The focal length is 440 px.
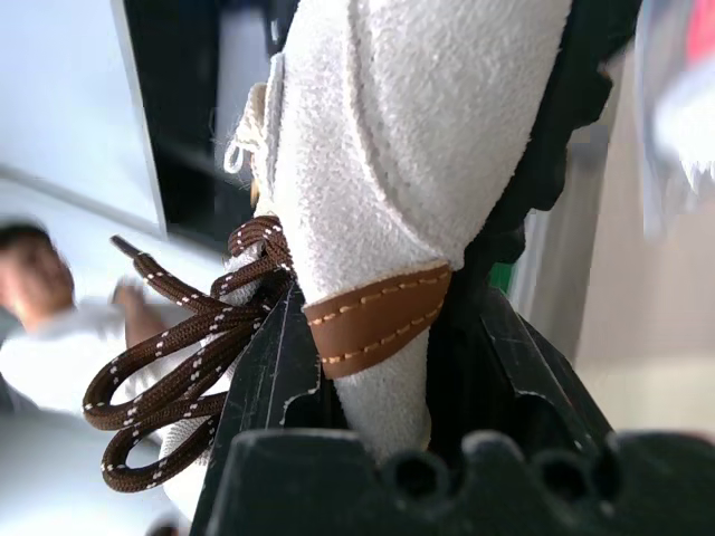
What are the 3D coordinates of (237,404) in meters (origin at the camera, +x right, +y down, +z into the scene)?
(-0.016, 0.019, 0.061)

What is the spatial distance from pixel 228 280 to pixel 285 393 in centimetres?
4.9

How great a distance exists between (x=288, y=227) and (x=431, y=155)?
0.82 inches

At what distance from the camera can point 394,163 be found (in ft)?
0.183

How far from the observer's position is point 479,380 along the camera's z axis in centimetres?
6.8

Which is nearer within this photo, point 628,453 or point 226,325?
point 628,453

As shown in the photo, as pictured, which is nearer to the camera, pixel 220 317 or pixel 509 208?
pixel 509 208

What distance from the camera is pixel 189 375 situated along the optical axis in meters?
0.095

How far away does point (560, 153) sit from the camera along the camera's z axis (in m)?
0.063

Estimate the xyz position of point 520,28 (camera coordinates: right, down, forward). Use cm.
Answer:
(2.1, -3.0, 5.4)

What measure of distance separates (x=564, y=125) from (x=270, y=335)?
55 millimetres

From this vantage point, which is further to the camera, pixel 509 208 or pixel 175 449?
pixel 175 449

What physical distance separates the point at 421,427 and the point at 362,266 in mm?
26

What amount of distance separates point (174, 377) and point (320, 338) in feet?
0.171

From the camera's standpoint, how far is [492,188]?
6.0cm

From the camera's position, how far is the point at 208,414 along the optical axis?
96 mm

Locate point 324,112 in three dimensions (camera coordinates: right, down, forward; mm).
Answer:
(-4, -20, 57)

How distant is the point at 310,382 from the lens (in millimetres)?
61

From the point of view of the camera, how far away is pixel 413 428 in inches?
2.46

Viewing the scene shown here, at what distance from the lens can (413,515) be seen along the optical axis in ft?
0.159

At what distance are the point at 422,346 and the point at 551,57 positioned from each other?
42 millimetres
